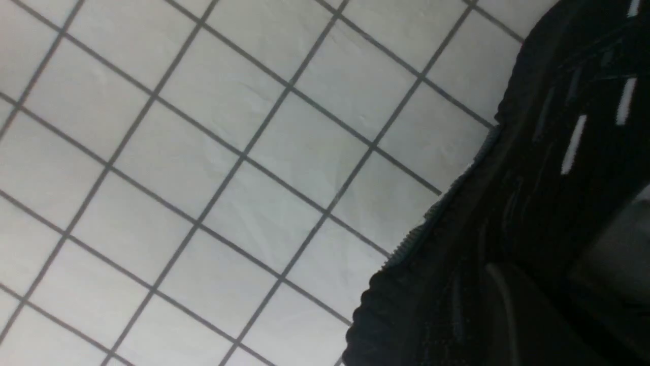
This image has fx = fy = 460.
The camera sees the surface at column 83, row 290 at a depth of 23.0 cm.
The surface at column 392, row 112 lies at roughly 22.1 cm from the camera.
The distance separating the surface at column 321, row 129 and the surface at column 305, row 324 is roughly 9.8 cm.
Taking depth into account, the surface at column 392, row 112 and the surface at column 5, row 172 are 18.9 cm apart.
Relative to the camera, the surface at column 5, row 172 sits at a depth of 22.3 cm.
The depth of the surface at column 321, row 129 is 22.2 cm.
